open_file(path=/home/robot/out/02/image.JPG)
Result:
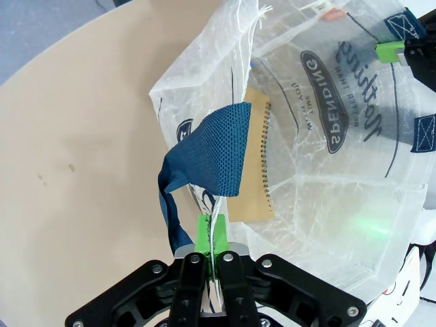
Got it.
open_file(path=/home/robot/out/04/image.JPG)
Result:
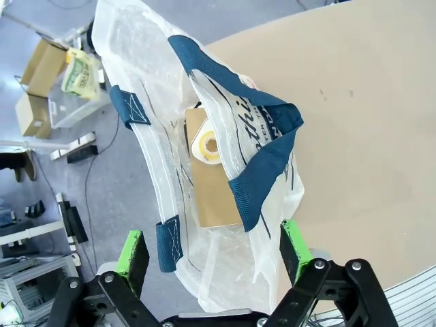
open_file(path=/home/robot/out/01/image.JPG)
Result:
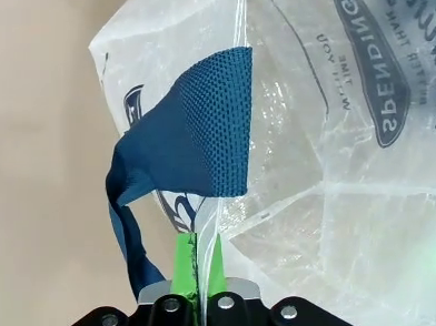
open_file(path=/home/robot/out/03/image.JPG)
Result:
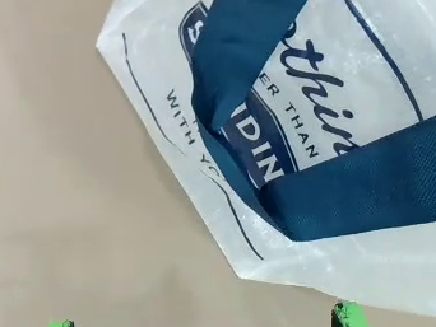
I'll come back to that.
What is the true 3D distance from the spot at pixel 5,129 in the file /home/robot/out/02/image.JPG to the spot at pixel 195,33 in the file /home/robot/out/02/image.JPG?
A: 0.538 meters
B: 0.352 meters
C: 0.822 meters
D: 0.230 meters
B: 0.352 meters
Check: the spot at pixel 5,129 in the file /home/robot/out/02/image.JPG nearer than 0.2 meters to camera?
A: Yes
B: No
B: No
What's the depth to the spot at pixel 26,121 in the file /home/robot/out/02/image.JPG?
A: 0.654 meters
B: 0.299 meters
B: 0.299 meters
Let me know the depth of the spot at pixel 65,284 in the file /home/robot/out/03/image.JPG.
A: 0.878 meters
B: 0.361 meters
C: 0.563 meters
B: 0.361 meters
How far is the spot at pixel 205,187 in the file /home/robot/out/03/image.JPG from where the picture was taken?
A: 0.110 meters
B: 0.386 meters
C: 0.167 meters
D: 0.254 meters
B: 0.386 meters
